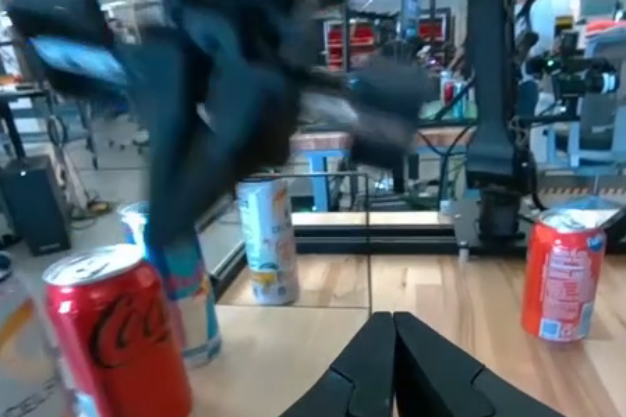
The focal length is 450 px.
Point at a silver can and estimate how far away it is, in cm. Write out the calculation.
Pixel: (264, 201)
Opposite edges: (246, 244), (293, 238)
Size in pixels = √((293 − 246)² + (244 − 238)²) = 47 px
True size ≈ 5.4 cm
Depth = focal length × true size ÷ size in pixels = 450 × 5.4 ÷ 47 = 51.7 cm
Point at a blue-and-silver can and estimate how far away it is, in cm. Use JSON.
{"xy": [177, 260], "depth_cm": 33.7}
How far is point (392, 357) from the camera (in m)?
0.079
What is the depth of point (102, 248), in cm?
28.6
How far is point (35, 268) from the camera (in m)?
2.866
